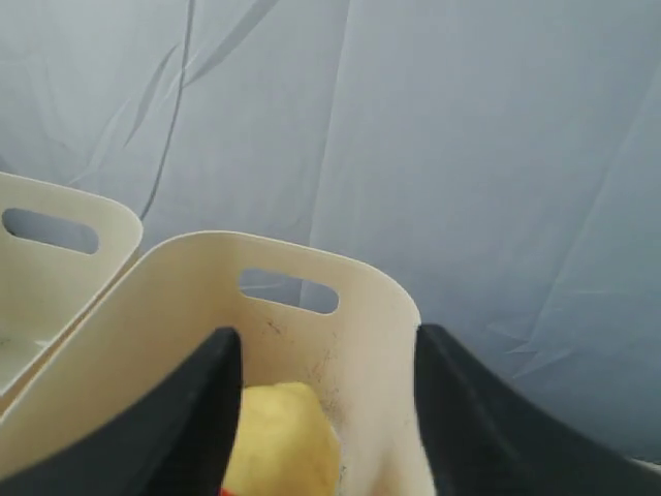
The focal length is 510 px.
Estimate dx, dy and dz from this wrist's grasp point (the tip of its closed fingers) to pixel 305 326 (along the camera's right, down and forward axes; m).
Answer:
(-0.017, 0.042, 0.255)

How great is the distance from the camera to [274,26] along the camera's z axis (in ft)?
1.455

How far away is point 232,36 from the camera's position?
17.95 inches

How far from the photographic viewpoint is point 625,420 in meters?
0.564

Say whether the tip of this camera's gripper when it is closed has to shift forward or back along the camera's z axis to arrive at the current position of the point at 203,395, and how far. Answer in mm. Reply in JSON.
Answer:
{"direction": "back", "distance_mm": 32}

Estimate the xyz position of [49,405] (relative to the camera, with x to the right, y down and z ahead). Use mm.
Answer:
(-126, 81, 232)

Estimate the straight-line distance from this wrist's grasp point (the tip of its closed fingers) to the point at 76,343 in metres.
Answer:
0.181

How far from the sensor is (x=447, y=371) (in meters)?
0.094

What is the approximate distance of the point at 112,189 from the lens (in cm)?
56.8

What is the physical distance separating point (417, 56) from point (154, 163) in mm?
292

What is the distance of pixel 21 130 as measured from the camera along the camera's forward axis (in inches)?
22.08

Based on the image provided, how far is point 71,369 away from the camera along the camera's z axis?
0.815ft

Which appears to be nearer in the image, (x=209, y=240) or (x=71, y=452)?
(x=71, y=452)

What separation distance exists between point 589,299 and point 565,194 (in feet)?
0.386

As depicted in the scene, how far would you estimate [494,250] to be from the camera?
0.500 metres

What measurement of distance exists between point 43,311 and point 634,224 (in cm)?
51.2

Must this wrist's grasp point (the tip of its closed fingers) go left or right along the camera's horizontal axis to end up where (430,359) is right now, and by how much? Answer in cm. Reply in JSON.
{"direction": "right", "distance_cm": 2.1}

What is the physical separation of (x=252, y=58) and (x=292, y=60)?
38 millimetres

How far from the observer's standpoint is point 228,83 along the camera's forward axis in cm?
47.8

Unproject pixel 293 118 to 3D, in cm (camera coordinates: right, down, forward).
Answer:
(-3.3, -10.2, 48.0)

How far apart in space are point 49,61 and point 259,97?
0.726 ft

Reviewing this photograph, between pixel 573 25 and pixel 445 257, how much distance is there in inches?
9.16

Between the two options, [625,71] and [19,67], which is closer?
[625,71]

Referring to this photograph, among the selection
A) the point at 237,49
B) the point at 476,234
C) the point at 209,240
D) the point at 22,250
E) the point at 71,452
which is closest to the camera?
the point at 71,452

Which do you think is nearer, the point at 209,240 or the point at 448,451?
the point at 448,451

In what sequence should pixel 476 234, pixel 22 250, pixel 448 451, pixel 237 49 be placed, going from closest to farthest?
pixel 448 451 < pixel 22 250 < pixel 237 49 < pixel 476 234

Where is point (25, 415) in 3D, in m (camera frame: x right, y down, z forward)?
(-0.127, 0.080, 0.215)
